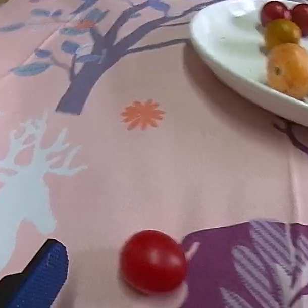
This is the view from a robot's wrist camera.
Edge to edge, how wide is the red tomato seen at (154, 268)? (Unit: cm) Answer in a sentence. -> The red tomato seen at (154, 268) has a width of 3.0 centimetres.
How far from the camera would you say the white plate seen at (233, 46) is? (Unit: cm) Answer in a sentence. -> Along the camera's viewing axis, the white plate seen at (233, 46) is 30.3 centimetres out.
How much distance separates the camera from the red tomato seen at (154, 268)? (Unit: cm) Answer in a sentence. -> The camera's distance to the red tomato seen at (154, 268) comes out to 12.5 centimetres.
